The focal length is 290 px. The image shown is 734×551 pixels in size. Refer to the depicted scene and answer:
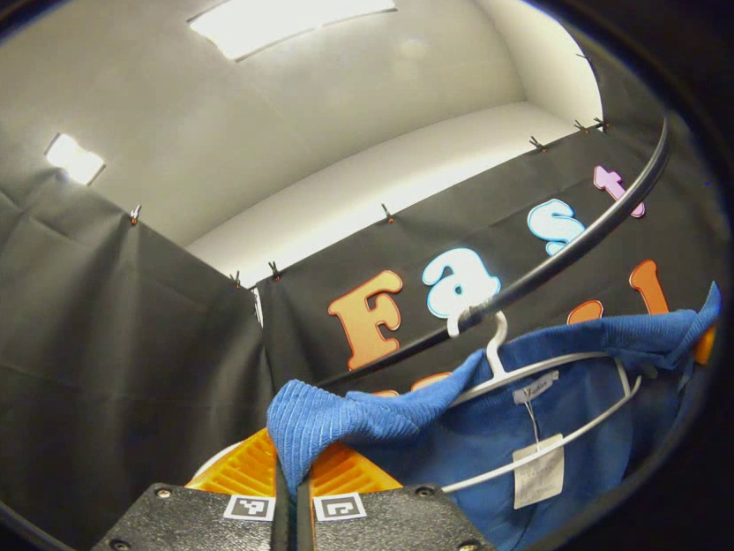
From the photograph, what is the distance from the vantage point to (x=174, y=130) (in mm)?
1376

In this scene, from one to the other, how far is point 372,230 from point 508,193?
571mm

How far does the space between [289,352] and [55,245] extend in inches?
34.24

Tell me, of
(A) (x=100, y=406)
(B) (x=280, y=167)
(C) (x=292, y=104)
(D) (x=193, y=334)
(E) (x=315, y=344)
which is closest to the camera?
(A) (x=100, y=406)

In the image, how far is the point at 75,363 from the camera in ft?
0.998

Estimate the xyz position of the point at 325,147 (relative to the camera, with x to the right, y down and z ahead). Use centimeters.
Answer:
(-28.9, -120.7, 211.8)

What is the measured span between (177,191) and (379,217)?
1.814 m

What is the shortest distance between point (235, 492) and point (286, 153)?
93.25 inches

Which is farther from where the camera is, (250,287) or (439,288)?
(250,287)

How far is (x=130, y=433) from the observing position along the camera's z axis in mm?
341

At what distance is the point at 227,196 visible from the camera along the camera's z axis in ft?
7.070

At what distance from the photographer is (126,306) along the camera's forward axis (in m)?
0.523

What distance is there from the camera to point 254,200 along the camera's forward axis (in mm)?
2330

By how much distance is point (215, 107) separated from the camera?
1390 mm

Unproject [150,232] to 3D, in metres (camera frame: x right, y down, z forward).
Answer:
(-0.729, -0.181, 0.749)

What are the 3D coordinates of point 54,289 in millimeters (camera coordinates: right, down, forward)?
(-658, 26, 319)

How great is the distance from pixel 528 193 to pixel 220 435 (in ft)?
4.418

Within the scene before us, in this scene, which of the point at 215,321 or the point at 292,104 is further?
the point at 292,104

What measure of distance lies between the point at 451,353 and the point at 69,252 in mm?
1069

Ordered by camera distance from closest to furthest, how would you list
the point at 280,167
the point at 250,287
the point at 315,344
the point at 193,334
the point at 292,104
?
the point at 193,334
the point at 315,344
the point at 250,287
the point at 292,104
the point at 280,167

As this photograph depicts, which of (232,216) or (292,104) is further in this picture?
(232,216)

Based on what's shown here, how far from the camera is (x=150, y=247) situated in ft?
2.355

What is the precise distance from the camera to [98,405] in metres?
0.307
